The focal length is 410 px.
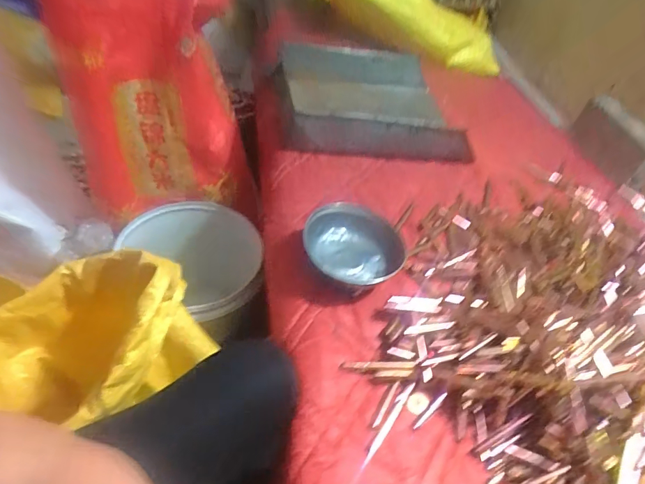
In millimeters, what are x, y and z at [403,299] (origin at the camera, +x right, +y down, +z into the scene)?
(107, 76, 538)

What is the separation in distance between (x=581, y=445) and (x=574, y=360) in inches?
3.69

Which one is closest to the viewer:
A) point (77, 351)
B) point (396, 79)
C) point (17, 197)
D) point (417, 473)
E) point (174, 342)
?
point (417, 473)

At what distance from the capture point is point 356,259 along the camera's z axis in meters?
0.602

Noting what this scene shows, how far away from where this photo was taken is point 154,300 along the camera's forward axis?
1.639ft

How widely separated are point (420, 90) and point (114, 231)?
0.774 m

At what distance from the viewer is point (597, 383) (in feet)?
1.436

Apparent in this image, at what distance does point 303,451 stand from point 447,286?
12.09 inches

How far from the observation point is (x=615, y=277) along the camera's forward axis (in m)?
0.611

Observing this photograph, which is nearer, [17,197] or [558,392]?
[558,392]

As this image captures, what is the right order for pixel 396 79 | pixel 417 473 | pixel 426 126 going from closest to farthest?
pixel 417 473, pixel 426 126, pixel 396 79

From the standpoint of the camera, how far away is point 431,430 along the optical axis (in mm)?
452

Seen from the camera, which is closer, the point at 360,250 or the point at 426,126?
the point at 360,250

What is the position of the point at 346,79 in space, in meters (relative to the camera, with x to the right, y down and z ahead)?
(0.062, -0.400, 1.016)

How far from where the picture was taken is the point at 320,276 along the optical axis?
54.9 cm

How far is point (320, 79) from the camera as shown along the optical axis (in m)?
1.019

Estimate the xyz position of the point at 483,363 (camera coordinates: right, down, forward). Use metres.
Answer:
(0.188, 0.142, 0.470)

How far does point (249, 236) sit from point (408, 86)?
1.760ft

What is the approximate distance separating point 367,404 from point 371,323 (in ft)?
0.342

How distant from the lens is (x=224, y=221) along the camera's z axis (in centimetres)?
91.9

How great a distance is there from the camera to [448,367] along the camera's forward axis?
480 millimetres

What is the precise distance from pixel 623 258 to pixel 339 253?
476 millimetres
